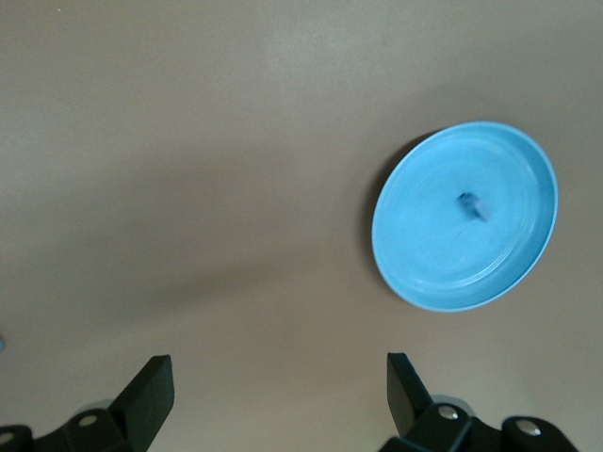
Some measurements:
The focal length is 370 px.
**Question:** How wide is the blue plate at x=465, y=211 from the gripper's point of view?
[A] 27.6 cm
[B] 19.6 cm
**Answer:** B

